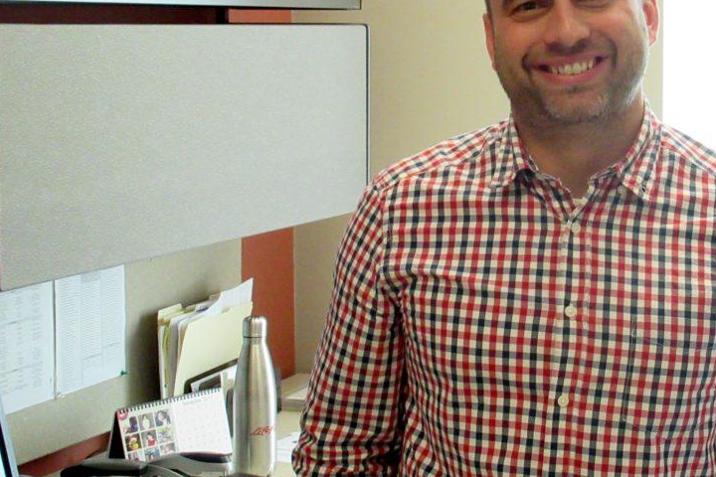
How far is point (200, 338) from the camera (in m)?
2.631
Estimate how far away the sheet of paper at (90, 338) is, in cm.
237.7
